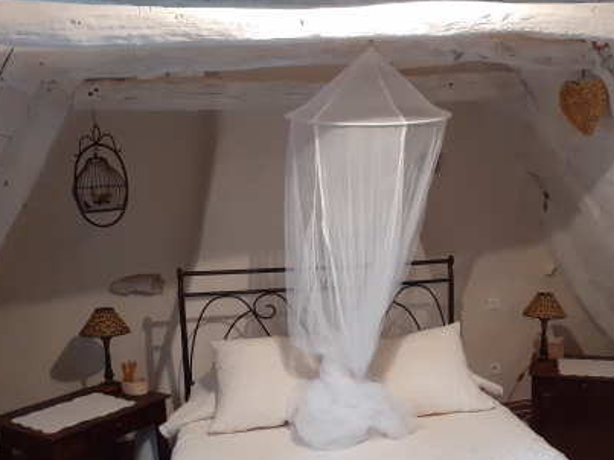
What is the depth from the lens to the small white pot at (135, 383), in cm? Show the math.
Edges: (135, 361), (135, 396)
Physical span parallel to the image plane ≈ 19.3 cm
Span in the image = 396 − 361 = 35 px
Focal length ≈ 610 px
Depth = focal length × physical span ÷ span in the image = 610 × 19.3 ÷ 35 = 336.4 cm
